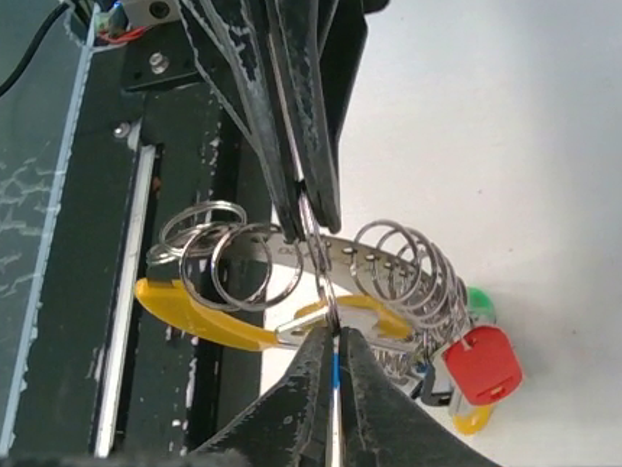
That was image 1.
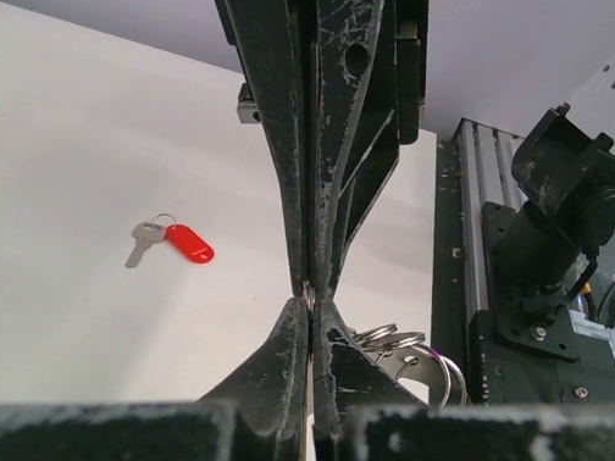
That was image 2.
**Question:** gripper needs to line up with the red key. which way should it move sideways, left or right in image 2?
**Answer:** left

